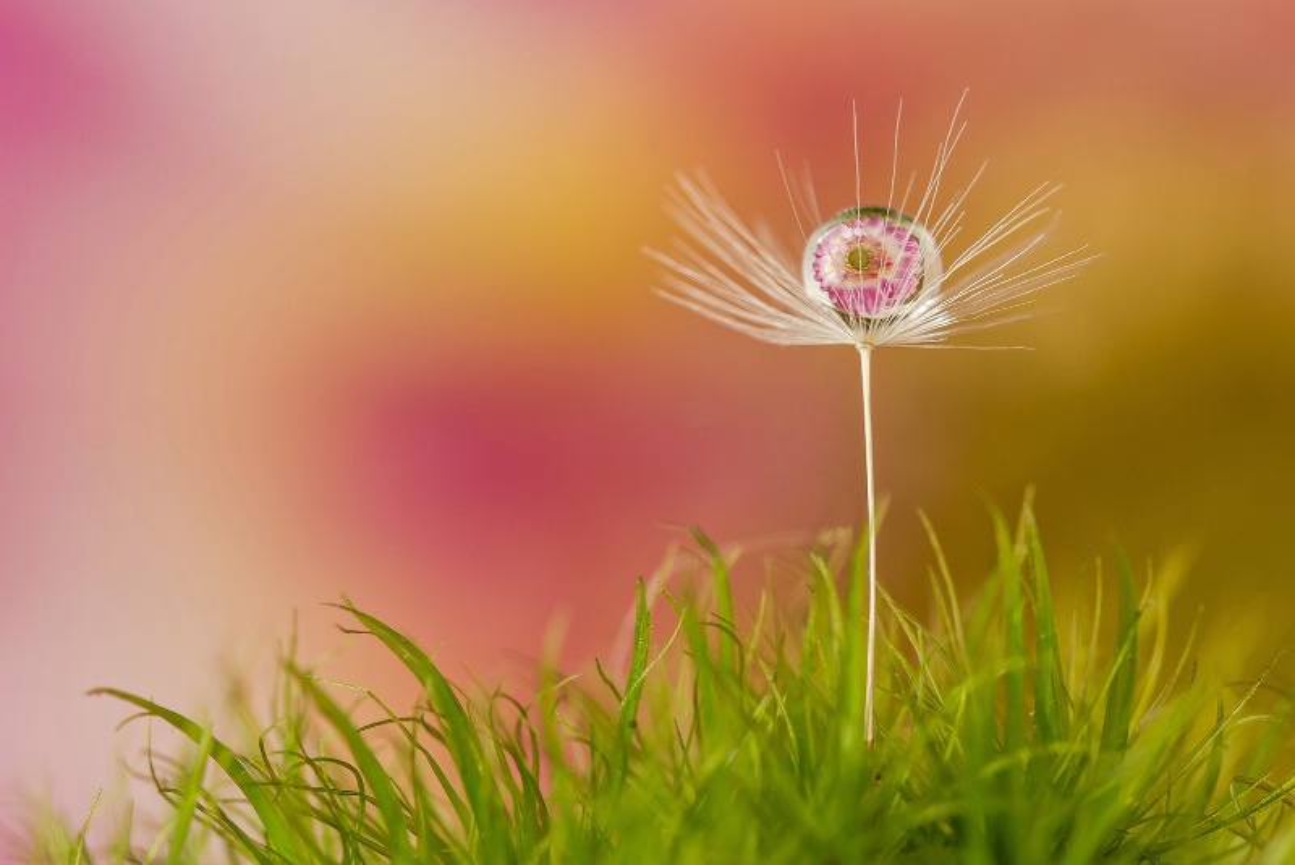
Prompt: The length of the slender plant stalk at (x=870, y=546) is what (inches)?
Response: Approx. 0.4 in.

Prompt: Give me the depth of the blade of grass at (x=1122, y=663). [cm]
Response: Approx. 4.7 cm.

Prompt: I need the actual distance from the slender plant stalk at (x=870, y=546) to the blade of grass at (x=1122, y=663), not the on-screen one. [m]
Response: Approx. 0.008 m.

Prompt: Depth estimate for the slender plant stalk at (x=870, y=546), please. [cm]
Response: Approx. 4.7 cm.

